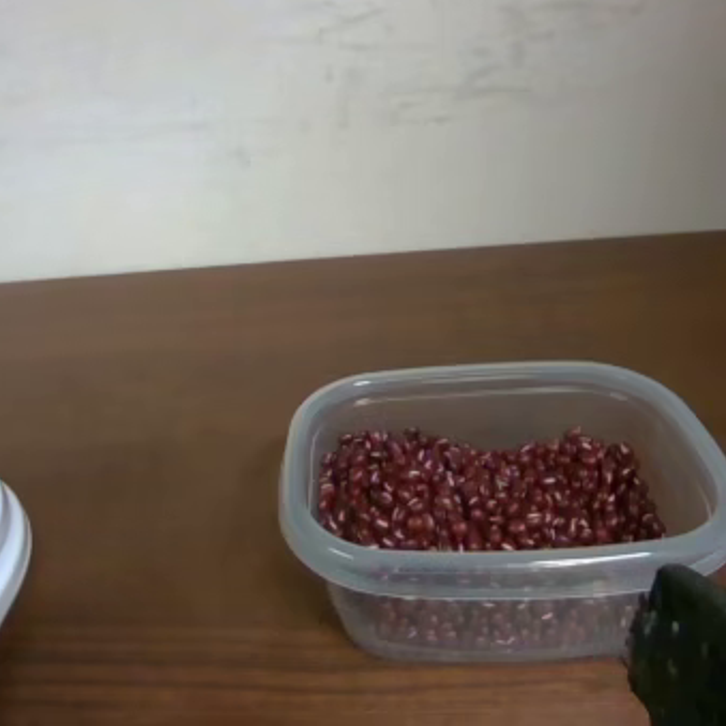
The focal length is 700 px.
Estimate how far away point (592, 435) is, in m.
0.308
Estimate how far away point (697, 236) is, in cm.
59.5
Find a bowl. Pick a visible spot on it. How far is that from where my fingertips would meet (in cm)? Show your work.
Where the fingertips would meet: pixel (311, 594), depth ≈ 9.5 cm
Bowl: pixel (560, 596), depth ≈ 21.8 cm
Forward = object depth - fingertip depth = 21.8 - 9.5 = 12.3 cm
Right of the fingertips ≈ 7.8 cm
Down from the fingertips ≈ 4.6 cm
Total distance = sqrt(forward^2 + right^2 + down^2) = sqrt(12.3^2 + 7.8^2 + 4.6^2) = 15.3 cm
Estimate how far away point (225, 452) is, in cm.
39.7
